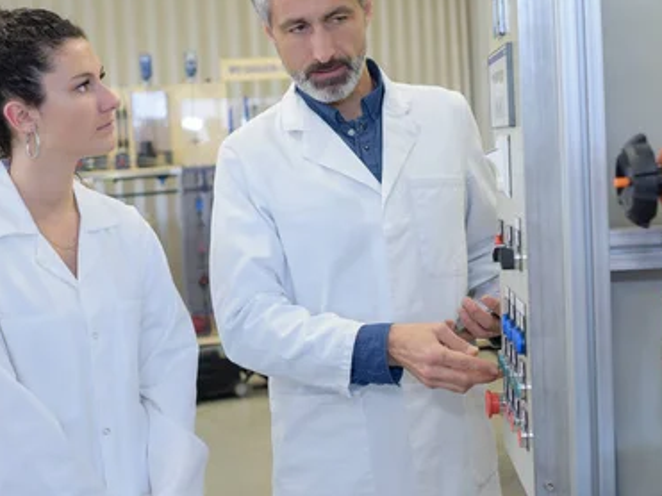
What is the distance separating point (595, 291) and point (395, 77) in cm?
612

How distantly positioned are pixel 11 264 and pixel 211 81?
17.1 ft

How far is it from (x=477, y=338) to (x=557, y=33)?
676mm

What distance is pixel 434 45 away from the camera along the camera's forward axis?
279 inches

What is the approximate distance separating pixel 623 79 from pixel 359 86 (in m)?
0.68

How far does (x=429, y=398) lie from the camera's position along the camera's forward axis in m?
1.68

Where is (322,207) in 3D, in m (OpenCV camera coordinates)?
(-0.02, -0.07, 1.70)

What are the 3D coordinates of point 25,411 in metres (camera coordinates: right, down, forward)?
(-0.48, 0.25, 1.49)

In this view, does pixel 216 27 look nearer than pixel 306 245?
No

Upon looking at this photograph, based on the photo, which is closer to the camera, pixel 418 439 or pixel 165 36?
pixel 418 439

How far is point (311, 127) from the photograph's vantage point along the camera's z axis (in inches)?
69.0

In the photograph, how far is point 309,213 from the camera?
170 cm

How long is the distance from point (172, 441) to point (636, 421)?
78 centimetres

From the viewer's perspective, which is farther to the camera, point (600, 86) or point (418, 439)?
point (418, 439)

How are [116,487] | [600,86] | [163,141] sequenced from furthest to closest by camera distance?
1. [163,141]
2. [116,487]
3. [600,86]

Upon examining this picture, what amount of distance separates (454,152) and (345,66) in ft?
0.85

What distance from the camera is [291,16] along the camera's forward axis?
66.2 inches

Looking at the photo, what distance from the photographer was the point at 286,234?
1.71 meters

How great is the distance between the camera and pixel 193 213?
5.94m

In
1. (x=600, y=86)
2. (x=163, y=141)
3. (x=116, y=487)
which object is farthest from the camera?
(x=163, y=141)

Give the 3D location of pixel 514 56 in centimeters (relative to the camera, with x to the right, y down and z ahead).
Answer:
(24, -25, 126)

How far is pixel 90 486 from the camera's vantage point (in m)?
1.51

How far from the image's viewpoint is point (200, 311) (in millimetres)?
5903
